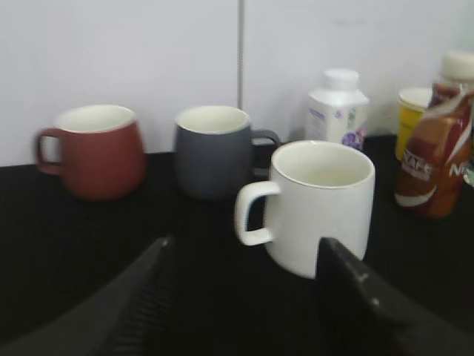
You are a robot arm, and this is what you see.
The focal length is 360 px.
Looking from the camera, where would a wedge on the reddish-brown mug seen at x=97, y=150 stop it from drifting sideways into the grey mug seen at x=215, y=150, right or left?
right
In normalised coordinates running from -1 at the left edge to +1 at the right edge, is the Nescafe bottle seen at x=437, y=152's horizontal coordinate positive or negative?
positive
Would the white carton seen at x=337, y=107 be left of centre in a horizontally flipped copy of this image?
yes
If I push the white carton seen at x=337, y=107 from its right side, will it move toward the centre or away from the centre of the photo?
toward the centre
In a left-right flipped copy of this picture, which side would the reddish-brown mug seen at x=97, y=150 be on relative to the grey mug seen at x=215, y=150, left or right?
right
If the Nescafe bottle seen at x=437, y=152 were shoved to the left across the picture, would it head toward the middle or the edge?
the middle
